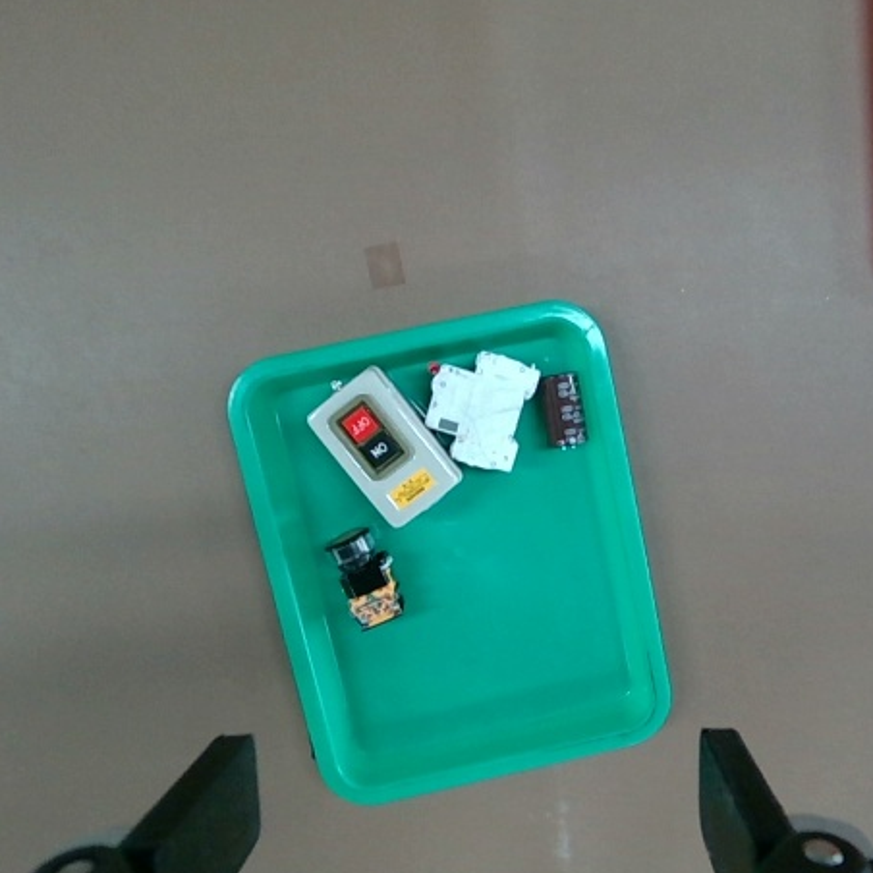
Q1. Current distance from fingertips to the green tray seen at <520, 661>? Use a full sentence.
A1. Right now, the green tray seen at <520, 661> is 16.2 in from the gripper tips.

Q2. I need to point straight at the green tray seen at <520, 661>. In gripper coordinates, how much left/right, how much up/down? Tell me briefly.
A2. It's 0.1 in to the right and 4.9 in down.

